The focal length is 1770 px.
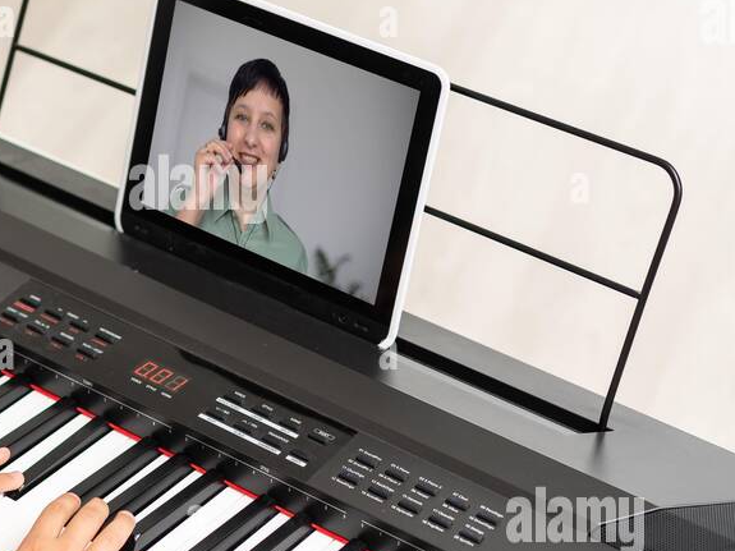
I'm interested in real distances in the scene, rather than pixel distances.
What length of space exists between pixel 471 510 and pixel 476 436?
87 mm

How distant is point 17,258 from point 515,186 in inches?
68.0

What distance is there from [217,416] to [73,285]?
23 cm

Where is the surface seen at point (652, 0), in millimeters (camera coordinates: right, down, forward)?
(617, -599, 3912)

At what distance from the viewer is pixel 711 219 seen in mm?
3330

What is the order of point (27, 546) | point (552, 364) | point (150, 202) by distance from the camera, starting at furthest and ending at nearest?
point (552, 364) > point (150, 202) > point (27, 546)

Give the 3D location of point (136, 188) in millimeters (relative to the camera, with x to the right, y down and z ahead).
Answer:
(-233, -88, 1770)

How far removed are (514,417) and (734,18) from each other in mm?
2419

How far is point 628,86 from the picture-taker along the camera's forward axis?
3.67 meters

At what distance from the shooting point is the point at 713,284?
318 cm

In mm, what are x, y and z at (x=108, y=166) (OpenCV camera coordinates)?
(-490, -206, 3313)

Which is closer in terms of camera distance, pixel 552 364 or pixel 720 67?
pixel 552 364

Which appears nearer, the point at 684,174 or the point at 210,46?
the point at 210,46

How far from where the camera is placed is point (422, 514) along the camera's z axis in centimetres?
153

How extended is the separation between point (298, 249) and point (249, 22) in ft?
0.74

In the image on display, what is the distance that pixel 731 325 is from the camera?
3.10 m

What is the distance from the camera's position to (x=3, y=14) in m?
3.68

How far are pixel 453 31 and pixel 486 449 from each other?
2.32 m

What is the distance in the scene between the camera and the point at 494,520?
152 centimetres

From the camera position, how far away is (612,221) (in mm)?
3299

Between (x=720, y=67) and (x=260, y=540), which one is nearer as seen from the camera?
(x=260, y=540)

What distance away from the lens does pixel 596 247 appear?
3.24 m

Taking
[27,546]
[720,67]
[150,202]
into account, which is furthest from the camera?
[720,67]
